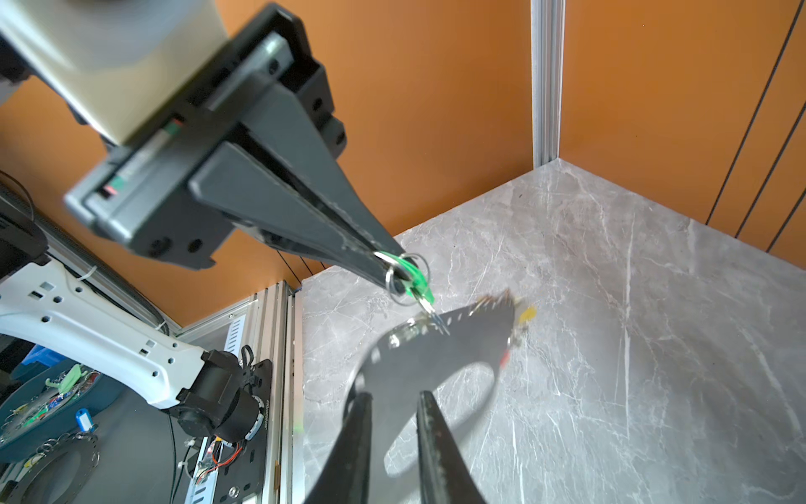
How far left/right must the TCP travel to sit in line with the green tag at (418, 284)?
=> From here, 0.4 inches right.
fingertips to the green tag at (418, 284), forward component along the approach axis only?
=> Approximately 1.2 inches.
